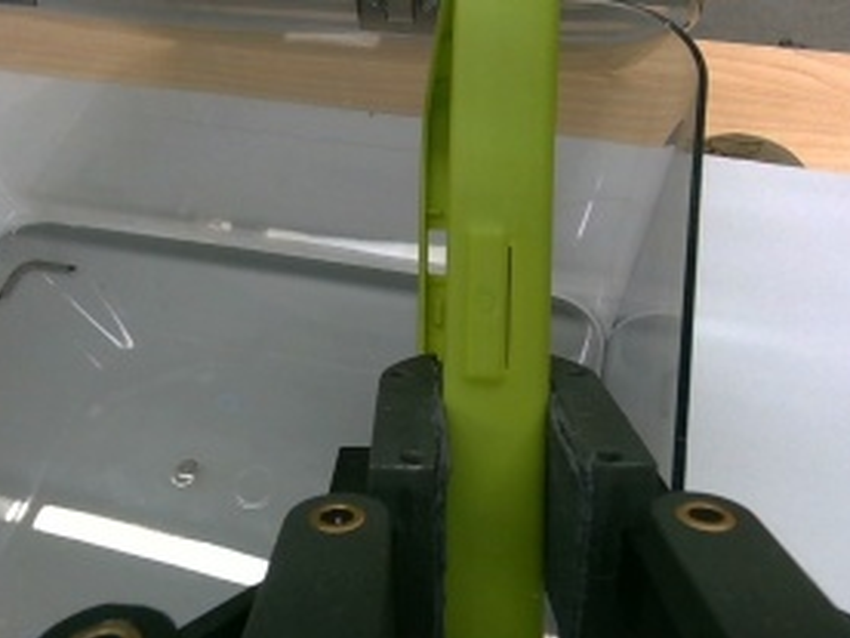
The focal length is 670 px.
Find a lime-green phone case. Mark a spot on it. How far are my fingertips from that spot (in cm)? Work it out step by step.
Where the fingertips would meet: at (480, 408), depth ≈ 11.2 cm
Lime-green phone case: at (485, 278), depth ≈ 7.3 cm
Forward = object depth − fingertip depth = 7.3 − 11.2 = -3.9 cm
Right of the fingertips ≈ -0.3 cm
Down from the fingertips ≈ -1.6 cm
Distance = √(forward² + right² + down²) = √((-3.9)² + (-0.3)² + (-1.6)²) = 4.2 cm
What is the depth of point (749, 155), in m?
0.269
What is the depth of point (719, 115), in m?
0.281
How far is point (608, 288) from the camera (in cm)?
21.7
